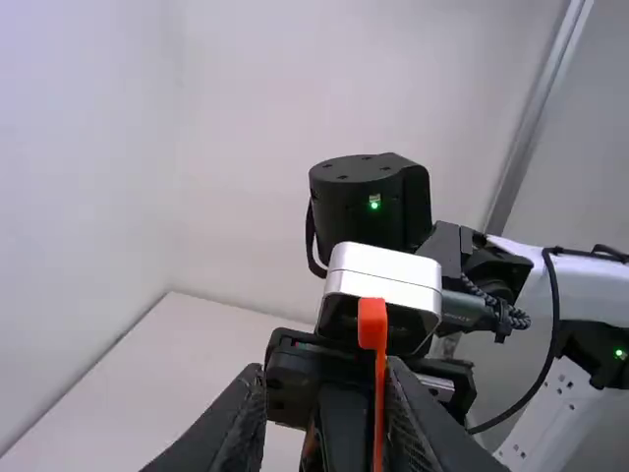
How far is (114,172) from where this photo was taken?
72.5 centimetres

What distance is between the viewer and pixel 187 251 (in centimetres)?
103.4

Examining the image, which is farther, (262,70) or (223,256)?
(223,256)

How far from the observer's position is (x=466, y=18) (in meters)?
0.78

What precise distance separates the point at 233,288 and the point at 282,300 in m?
0.14

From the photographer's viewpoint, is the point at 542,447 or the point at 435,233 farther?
the point at 542,447

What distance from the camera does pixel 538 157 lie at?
84.2 centimetres

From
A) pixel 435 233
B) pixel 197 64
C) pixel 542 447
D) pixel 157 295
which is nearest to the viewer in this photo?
pixel 435 233

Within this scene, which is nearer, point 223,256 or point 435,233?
point 435,233

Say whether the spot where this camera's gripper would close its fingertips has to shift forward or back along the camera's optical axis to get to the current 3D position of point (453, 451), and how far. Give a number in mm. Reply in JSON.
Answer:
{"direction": "back", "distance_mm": 39}

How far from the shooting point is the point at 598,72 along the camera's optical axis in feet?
2.52

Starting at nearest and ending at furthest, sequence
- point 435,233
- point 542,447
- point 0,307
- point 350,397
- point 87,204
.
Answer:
point 350,397 → point 435,233 → point 542,447 → point 0,307 → point 87,204

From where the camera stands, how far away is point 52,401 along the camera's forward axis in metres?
0.69

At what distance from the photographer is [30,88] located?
51.2 centimetres

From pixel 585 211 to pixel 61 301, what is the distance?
3.567 ft

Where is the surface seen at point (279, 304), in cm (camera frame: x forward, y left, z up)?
(106.4, 12.0, -17.9)

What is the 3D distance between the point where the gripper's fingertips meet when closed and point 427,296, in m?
0.06

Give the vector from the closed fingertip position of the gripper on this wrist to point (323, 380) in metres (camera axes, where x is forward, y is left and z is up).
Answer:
(0.075, 0.000, -0.028)

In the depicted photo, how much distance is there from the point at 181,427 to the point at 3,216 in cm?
44.1

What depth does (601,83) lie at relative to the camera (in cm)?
77.5

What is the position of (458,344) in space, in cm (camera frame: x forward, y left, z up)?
(99.8, -35.3, -27.4)

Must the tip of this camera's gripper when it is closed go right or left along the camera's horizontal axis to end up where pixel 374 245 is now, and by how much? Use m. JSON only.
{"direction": "right", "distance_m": 0.031}

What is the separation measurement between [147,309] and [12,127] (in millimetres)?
580

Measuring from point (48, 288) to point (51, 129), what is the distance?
0.25 m

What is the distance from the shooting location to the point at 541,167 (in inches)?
33.39

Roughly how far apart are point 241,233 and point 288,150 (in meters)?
0.25

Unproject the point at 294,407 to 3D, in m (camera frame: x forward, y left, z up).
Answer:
(0.183, 0.014, -0.080)
